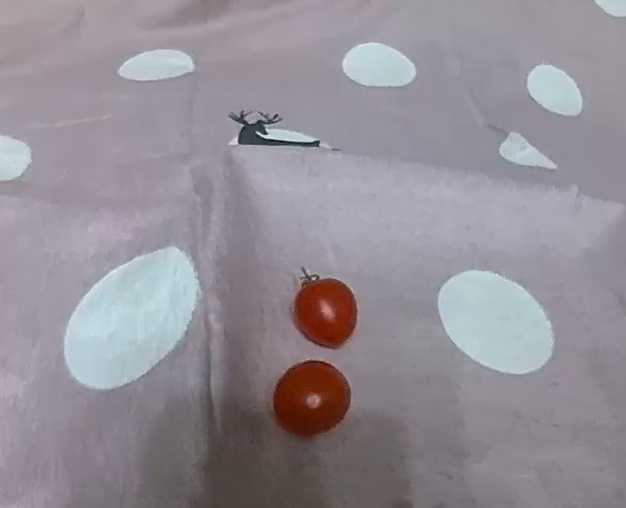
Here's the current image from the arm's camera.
depth from camera for pixel <351, 157>
(1) 1127 mm
(2) 596 mm
(3) 2132 mm
(4) 315 mm

4

Depth estimate for pixel <88, 179>, please.
(1) 164 mm
(2) 583 mm
(3) 1097 mm
(4) 309 mm

4

Distance of pixel <96, 140> from the lens?
(1) 217 mm
(2) 346 mm
(3) 137 mm
(4) 86 mm

2

In this picture, how far from the camera is pixel <482, 129>?
(1) 131 mm
(2) 241 mm
(3) 442 mm

3

Depth to pixel <603, 94>, please.
(1) 247 mm
(2) 1183 mm
(3) 2590 mm
(4) 541 mm

4

How far from the camera would you say pixel <281, 148> is?
(1) 155 mm
(2) 310 mm

2

